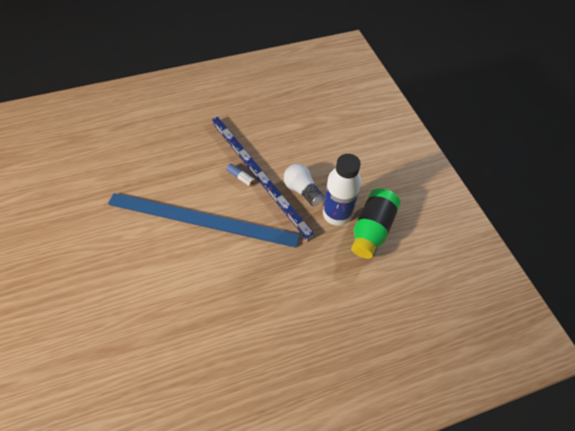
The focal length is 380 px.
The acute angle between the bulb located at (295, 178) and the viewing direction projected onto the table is 36 deg.
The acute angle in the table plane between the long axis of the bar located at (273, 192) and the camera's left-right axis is 55 deg.
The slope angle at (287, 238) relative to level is 1 deg.
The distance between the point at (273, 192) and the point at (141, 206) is 8.0 in.
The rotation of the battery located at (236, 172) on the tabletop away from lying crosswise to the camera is 39 deg.
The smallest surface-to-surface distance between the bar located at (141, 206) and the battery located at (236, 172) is 2.5 in.
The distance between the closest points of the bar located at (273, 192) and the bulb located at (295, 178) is 0.6 in.
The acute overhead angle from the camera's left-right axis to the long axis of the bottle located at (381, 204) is 63 deg.
